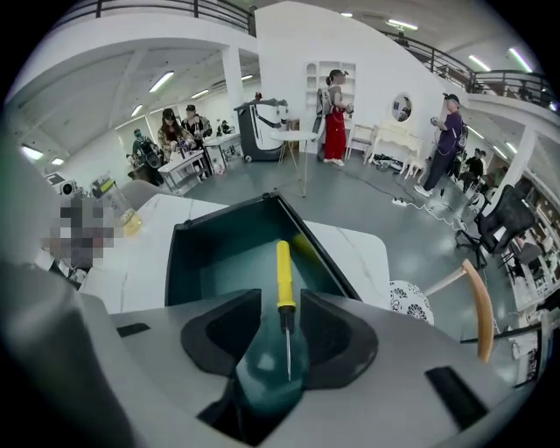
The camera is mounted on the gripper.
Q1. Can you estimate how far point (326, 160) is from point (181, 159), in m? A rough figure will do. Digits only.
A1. 2.3

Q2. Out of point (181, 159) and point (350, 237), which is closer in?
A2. point (350, 237)

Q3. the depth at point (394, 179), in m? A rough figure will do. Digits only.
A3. 1.7

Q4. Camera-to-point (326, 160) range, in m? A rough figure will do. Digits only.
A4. 2.1

